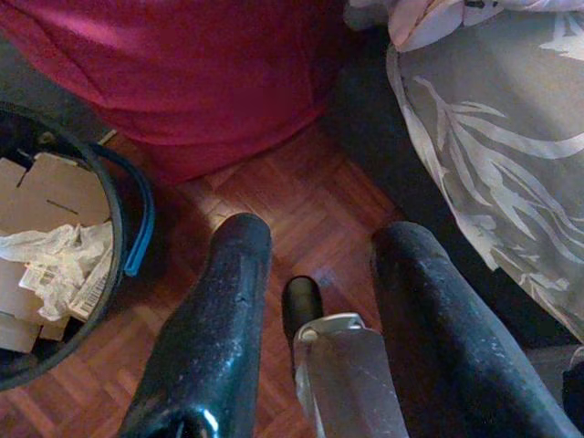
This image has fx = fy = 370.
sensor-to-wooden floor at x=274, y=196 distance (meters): 0.672
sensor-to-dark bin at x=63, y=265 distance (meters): 0.502
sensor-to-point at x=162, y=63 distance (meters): 0.357
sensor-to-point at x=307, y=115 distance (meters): 0.629
